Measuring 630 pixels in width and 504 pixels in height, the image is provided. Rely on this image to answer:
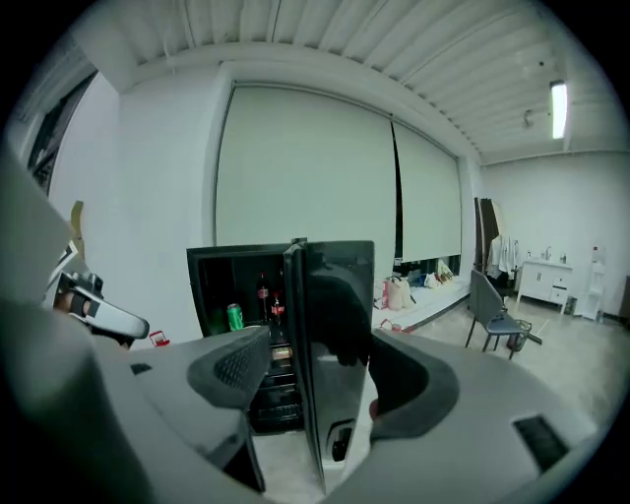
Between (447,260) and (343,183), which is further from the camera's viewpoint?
(447,260)

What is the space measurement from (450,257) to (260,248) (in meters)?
2.846

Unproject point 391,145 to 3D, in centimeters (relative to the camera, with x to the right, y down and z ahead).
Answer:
(82.8, -123.4, 135.8)

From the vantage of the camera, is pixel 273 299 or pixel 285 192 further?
pixel 285 192

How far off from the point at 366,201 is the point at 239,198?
1078 millimetres

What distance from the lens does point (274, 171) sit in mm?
1021

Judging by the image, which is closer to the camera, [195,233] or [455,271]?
[195,233]

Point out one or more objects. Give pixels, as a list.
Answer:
- door (336, 326)

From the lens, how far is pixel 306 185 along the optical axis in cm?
111.5

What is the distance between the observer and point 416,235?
155.1cm

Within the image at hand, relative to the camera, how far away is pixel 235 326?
55.9 cm

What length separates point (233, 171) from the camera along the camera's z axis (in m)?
0.924

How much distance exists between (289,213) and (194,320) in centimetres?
102.2

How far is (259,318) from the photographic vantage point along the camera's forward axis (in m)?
0.705

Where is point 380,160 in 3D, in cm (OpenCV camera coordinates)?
(64.7, -96.8, 132.5)

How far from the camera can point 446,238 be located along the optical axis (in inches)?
70.22

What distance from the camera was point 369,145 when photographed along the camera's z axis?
4.166 ft

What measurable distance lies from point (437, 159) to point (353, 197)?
1.742 meters
